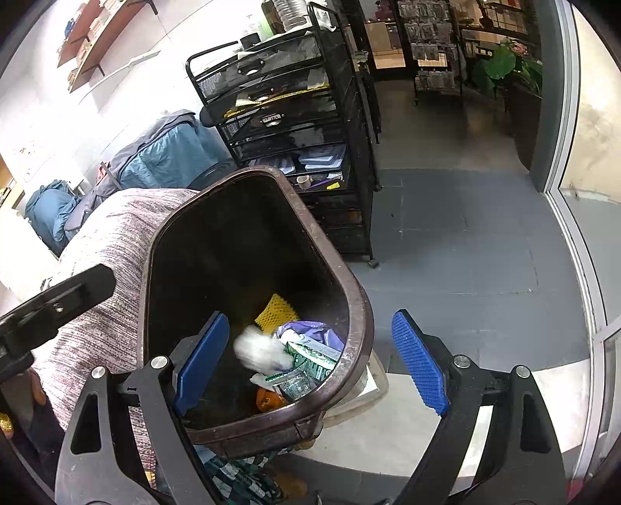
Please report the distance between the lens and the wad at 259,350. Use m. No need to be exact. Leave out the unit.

0.31

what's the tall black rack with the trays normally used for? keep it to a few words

storing and organizing things

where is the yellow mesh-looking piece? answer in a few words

inside the bin

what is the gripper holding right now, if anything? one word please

nothing

